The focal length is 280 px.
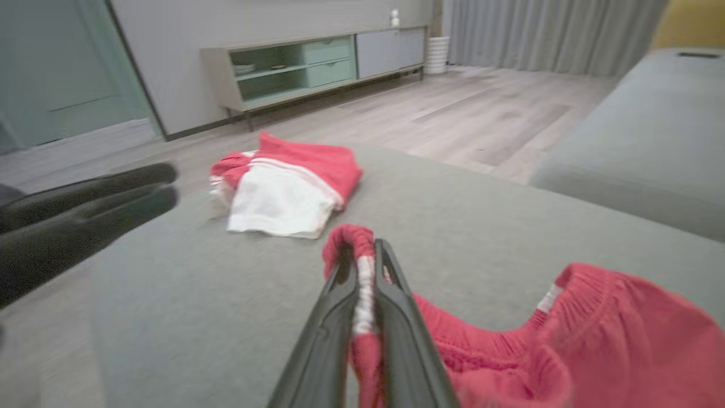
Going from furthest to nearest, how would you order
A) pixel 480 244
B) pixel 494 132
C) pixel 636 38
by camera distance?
1. pixel 636 38
2. pixel 494 132
3. pixel 480 244

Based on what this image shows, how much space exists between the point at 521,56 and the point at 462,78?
0.908 m

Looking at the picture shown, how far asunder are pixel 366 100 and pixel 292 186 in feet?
7.649

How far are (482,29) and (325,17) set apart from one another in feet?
6.946

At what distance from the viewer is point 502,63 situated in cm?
332.6

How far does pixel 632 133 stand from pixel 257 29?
90.44 inches

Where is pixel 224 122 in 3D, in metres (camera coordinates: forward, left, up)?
(2.084, 1.040, 0.786)

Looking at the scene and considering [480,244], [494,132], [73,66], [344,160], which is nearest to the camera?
[480,244]

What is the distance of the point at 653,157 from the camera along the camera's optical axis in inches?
17.75

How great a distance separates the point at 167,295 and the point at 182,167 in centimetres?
156.3

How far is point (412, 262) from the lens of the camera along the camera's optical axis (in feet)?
0.834

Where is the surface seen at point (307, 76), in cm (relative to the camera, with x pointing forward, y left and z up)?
(205.4, 41.0, 110.9)

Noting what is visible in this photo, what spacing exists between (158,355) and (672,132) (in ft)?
2.846

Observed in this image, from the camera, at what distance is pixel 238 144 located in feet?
5.738

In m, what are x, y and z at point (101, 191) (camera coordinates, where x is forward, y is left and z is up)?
(0.130, 0.126, 0.017)

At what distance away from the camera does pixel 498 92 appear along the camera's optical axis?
2350 mm

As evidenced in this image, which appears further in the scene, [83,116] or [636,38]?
[636,38]

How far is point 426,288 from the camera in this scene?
0.230 meters

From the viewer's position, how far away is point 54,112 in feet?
6.168

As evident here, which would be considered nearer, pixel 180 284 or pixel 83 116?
pixel 180 284

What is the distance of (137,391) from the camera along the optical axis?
0.206m

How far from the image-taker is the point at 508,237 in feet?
0.886

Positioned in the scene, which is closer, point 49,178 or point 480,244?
point 480,244
